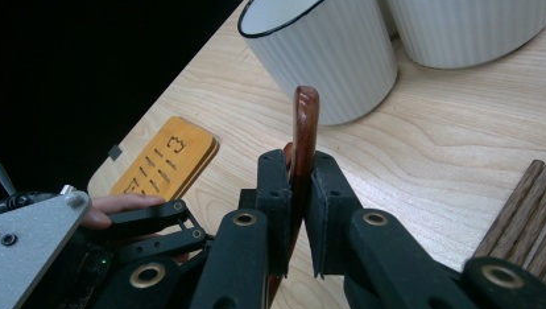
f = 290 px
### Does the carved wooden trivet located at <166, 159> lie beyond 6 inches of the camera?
yes

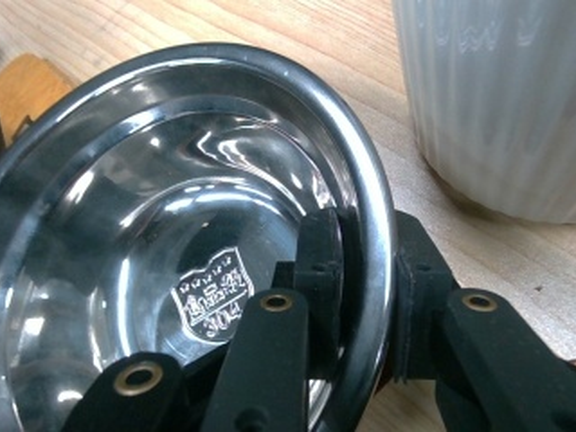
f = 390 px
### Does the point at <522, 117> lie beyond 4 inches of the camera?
no

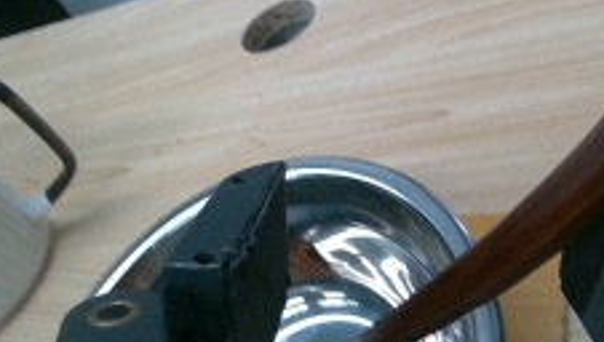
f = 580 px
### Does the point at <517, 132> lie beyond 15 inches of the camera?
no

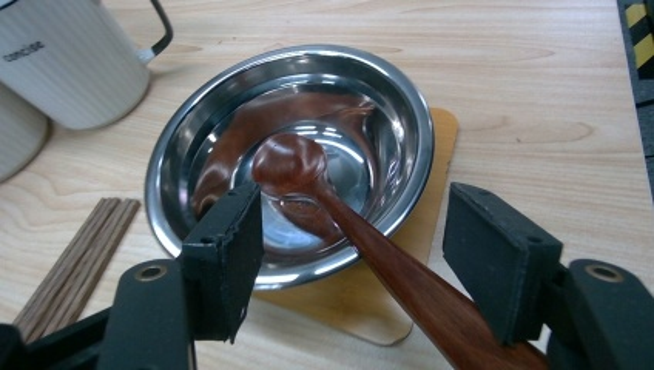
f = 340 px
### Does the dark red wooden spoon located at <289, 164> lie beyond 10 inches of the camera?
no

